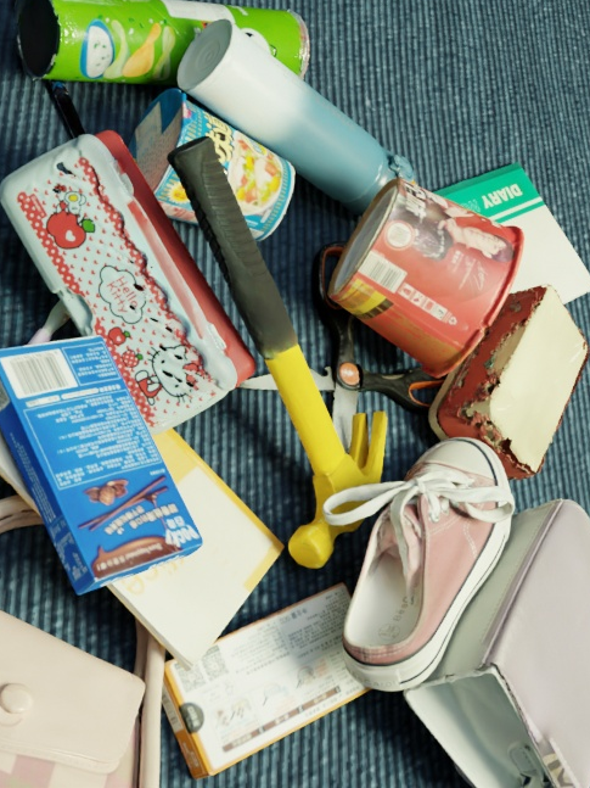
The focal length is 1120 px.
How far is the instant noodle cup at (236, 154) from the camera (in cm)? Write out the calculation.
Opposite edges: (135, 127), (280, 223)
Physical size parallel to the image plane ≈ 13.4 cm
Apparent size = sqrt((280 - 135)^2 + (223 - 127)^2) = 174 px
Distance = focal length * physical size / apparent size = 1120 * 13.4 / 174 = 86.3 cm
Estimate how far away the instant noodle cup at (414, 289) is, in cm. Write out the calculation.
Opposite edges: (514, 227), (431, 375)
Physical size parallel to the image plane ≈ 13.3 cm
Apparent size = sqrt((514 - 431)^2 + (375 - 227)^2) = 170 px
Distance = focal length * physical size / apparent size = 1120 * 13.3 / 170 = 87.6 cm
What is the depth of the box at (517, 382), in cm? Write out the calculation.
Opposite edges: (550, 287), (466, 437)
Physical size parallel to the image plane ≈ 14.4 cm
Apparent size = sqrt((550 - 466)^2 + (437 - 287)^2) = 172 px
Distance = focal length * physical size / apparent size = 1120 * 14.4 / 172 = 93.8 cm
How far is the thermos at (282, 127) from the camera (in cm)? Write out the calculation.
Opposite edges: (191, 42), (383, 186)
Physical size parallel to the image plane ≈ 19.6 cm
Apparent size = sqrt((383 - 191)^2 + (186 - 42)^2) = 240 px
Distance = focal length * physical size / apparent size = 1120 * 19.6 / 240 = 91.5 cm
